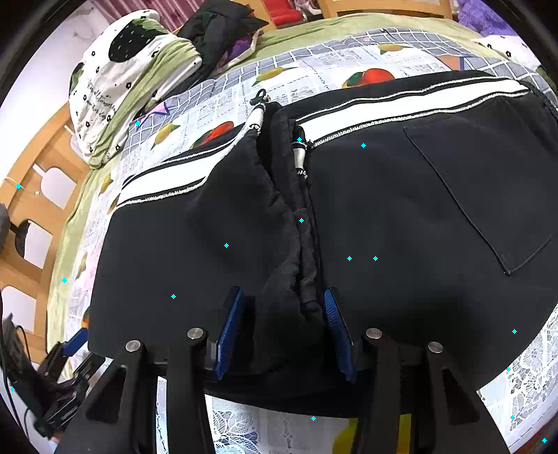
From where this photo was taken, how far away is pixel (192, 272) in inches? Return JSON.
{"result_in": 5.9}
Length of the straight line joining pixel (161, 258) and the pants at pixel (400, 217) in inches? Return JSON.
{"result_in": 7.2}
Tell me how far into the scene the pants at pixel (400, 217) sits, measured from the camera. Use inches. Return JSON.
{"result_in": 4.6}
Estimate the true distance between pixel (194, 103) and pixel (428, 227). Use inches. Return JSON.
{"result_in": 20.8}
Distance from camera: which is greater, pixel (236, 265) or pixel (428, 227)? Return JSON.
{"result": "pixel (236, 265)"}
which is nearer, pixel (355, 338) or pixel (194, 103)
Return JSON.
{"result": "pixel (355, 338)"}
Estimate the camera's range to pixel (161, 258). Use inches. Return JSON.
{"result_in": 6.4}
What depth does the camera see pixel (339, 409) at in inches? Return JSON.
{"result_in": 3.5}
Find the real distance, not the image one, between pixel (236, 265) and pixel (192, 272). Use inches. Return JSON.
{"result_in": 1.5}
